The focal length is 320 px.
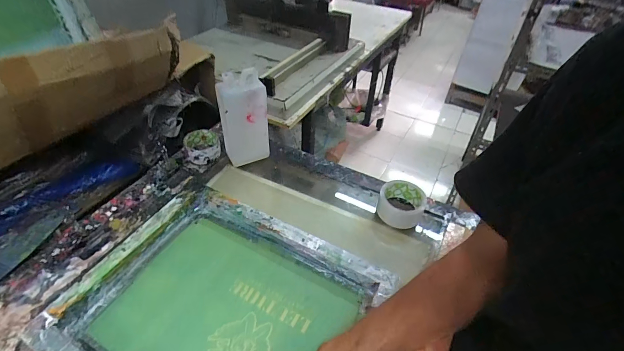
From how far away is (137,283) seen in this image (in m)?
0.550

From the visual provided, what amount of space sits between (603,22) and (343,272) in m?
2.018

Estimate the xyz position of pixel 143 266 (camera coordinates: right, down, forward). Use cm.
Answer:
(-29.9, 16.0, 57.3)

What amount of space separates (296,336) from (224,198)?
0.291m

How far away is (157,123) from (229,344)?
65.3 centimetres

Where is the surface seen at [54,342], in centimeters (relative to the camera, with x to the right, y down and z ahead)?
(-35.1, 22.7, 44.0)

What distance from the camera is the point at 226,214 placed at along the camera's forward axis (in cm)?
64.7

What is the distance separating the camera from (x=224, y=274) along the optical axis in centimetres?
56.2

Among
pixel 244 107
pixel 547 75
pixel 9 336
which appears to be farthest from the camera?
pixel 547 75

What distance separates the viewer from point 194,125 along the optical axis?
3.312 ft

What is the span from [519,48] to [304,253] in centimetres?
113.1

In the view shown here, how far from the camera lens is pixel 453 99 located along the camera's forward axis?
2.320m

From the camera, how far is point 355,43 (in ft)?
4.386

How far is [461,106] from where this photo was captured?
2.330m

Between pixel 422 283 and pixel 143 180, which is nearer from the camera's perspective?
pixel 422 283

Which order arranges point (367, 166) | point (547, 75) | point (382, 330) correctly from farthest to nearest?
point (367, 166) → point (547, 75) → point (382, 330)

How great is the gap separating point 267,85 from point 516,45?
905 millimetres

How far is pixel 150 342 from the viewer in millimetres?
489

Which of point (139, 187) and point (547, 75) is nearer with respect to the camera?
point (139, 187)

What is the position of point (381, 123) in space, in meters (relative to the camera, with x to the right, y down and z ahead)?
(0.464, -0.347, 2.155)

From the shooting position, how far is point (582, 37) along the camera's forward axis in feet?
4.290

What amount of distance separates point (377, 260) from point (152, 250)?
0.416 metres

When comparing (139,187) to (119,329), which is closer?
(119,329)
